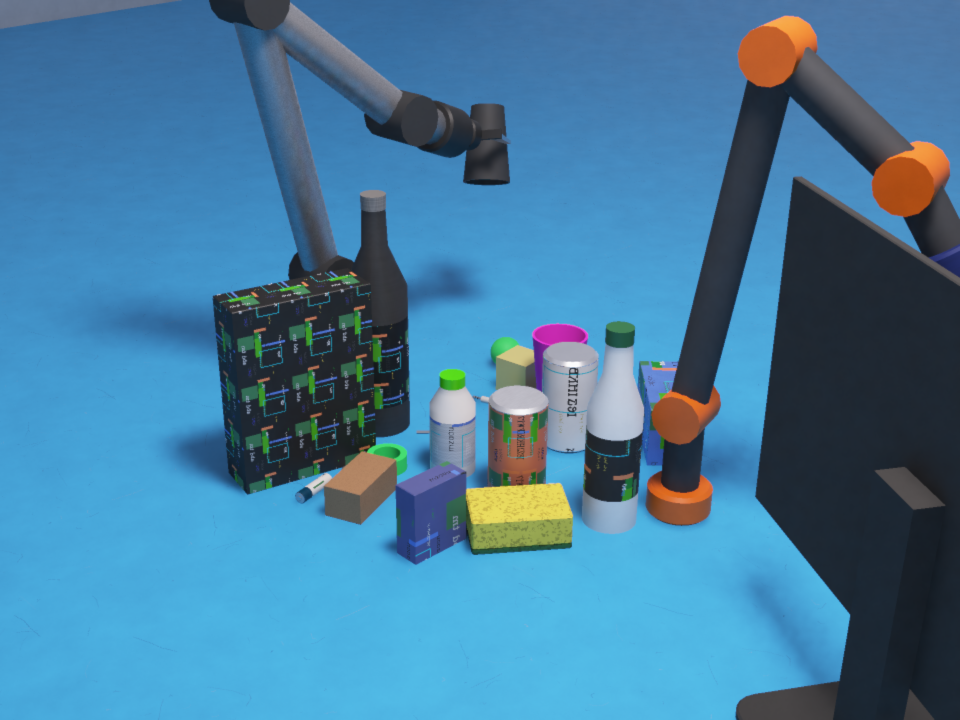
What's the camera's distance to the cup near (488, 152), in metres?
approximately 1.69 m
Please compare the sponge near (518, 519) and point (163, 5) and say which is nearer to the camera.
the sponge near (518, 519)
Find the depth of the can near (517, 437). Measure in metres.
approximately 1.35 m
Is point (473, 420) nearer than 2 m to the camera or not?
yes
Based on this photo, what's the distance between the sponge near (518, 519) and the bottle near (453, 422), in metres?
approximately 0.17 m
